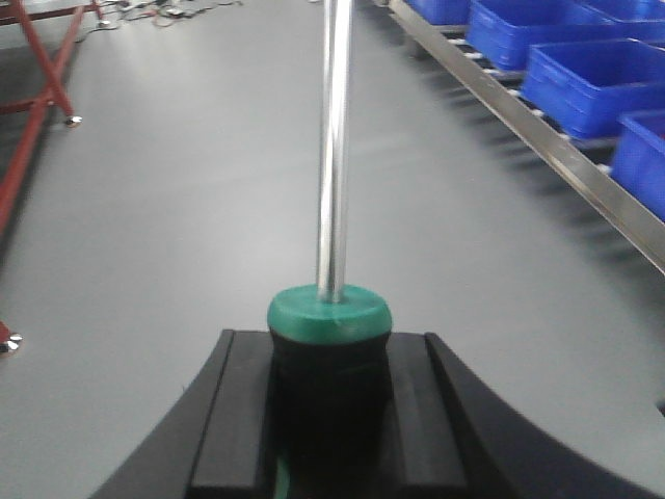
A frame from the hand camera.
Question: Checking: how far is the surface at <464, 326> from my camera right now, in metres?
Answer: 1.48

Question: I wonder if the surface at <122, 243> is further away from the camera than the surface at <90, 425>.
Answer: yes

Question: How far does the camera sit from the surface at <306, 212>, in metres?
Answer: 1.90

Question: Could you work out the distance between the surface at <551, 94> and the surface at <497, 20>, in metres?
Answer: 0.42

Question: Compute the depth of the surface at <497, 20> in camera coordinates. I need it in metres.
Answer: 1.81

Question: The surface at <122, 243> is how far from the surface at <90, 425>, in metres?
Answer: 0.69

